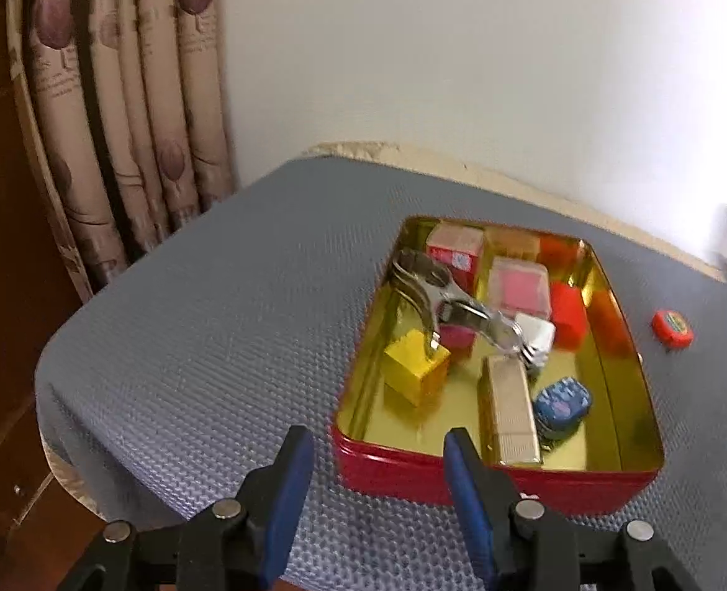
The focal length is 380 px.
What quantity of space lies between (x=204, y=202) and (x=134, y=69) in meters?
0.35

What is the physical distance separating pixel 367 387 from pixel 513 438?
93mm

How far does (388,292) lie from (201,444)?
0.17 metres

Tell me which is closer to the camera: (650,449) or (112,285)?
(650,449)

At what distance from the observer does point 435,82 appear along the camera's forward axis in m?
0.54

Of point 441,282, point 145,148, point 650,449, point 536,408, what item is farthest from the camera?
point 145,148

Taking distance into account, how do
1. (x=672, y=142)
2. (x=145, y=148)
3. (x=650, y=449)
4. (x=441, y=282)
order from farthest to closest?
(x=145, y=148) → (x=672, y=142) → (x=441, y=282) → (x=650, y=449)

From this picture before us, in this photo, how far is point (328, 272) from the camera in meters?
0.36

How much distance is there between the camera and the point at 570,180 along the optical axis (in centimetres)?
54.0

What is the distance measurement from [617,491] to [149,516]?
0.42m

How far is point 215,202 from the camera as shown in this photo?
2.570 ft

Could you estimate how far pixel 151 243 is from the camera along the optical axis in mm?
677

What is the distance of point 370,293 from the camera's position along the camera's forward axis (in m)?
0.34

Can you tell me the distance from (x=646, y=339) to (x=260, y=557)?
1.290ft

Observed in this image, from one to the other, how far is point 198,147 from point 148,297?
19.84 inches

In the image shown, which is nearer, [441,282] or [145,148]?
[441,282]

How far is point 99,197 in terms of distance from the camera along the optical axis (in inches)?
20.90

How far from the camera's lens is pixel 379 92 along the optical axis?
1.932 ft

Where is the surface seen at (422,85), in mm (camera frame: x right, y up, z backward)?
(92, 345, -554)

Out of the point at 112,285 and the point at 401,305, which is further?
the point at 112,285

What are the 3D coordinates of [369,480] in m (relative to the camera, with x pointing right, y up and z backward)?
(0.002, -0.095, -0.181)

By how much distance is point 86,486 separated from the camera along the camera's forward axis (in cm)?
27.9

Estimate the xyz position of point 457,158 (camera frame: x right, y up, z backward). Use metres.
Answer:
(0.156, 0.235, -0.607)
